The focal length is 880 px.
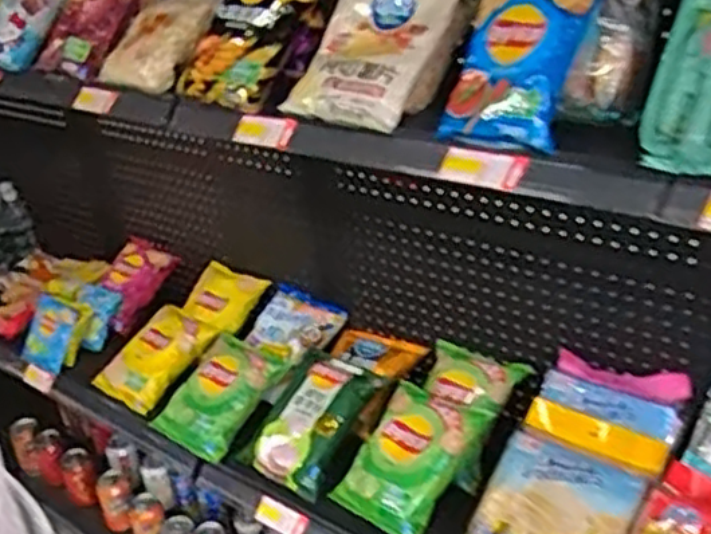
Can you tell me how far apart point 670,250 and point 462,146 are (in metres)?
0.339

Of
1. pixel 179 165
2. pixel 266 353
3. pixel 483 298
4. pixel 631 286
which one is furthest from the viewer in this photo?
pixel 179 165

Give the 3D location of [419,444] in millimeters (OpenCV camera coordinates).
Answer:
(89, 250, 1233)

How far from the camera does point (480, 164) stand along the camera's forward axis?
90.2 cm

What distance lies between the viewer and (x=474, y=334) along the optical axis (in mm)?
1358

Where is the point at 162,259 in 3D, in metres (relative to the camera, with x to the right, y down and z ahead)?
(-0.388, -0.015, 1.761)

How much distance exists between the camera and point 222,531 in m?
1.534

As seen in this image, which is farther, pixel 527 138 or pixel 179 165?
pixel 179 165

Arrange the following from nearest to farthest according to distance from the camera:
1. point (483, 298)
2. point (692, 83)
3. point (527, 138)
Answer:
point (692, 83), point (527, 138), point (483, 298)

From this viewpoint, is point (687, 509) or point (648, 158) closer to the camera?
point (648, 158)

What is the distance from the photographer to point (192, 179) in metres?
1.641

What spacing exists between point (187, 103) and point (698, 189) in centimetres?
67.5

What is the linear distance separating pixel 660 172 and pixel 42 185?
148.1cm

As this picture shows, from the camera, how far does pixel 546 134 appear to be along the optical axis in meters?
0.869

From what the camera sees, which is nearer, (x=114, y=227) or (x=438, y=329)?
(x=438, y=329)

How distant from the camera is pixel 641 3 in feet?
2.899

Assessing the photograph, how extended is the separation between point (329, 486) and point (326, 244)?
0.415m

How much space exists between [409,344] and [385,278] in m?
0.117

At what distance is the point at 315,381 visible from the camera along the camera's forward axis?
53.90 inches

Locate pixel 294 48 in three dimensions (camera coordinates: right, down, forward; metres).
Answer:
(-0.080, -0.283, 1.147)

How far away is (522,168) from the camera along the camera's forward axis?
88.2cm

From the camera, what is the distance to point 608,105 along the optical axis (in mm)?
906

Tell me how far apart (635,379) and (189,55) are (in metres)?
0.747
